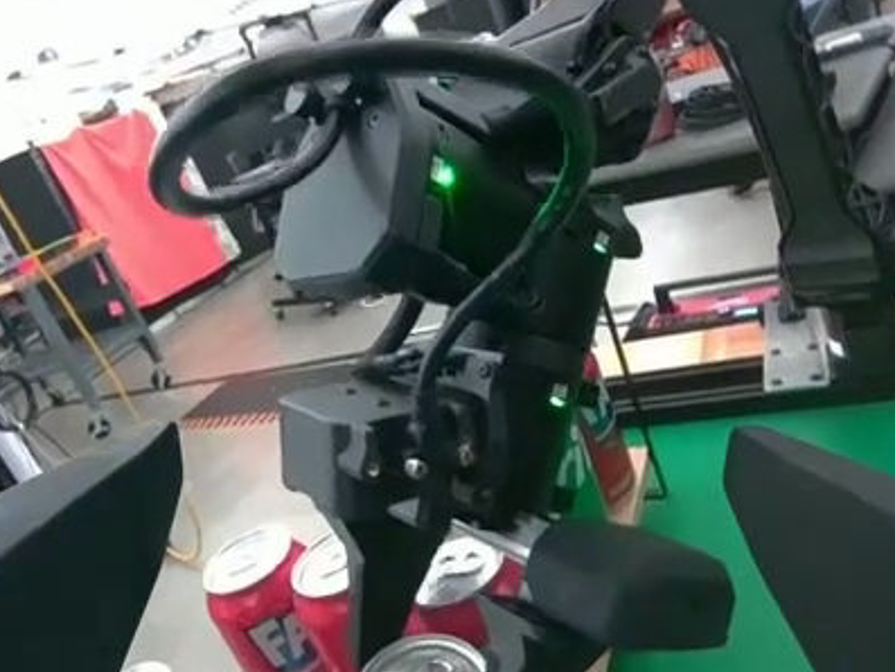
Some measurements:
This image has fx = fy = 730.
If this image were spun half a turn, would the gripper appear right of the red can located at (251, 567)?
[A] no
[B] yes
[A] no
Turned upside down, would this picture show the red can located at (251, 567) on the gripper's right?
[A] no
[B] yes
[B] yes
